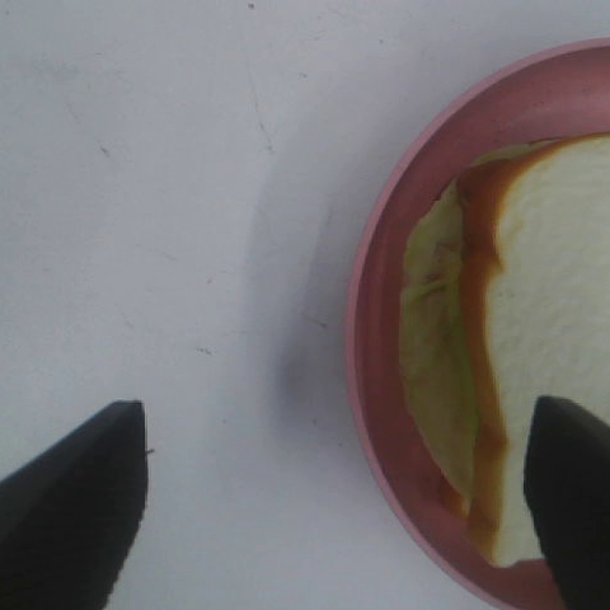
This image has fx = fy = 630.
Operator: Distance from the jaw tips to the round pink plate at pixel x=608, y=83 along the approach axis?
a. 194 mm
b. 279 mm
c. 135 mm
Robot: c
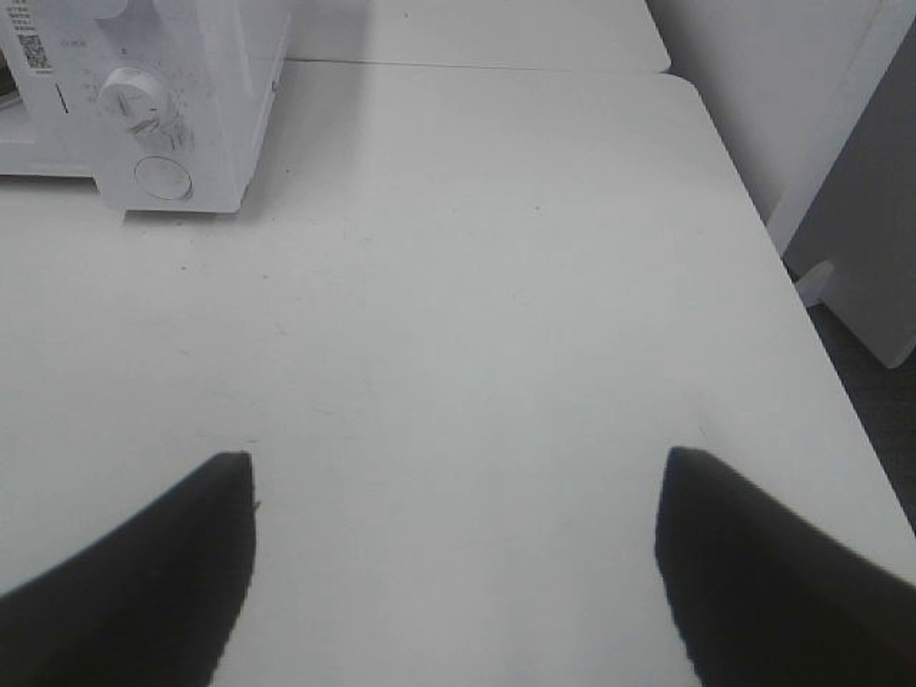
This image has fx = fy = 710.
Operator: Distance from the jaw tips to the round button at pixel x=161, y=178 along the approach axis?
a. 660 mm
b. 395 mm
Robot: b
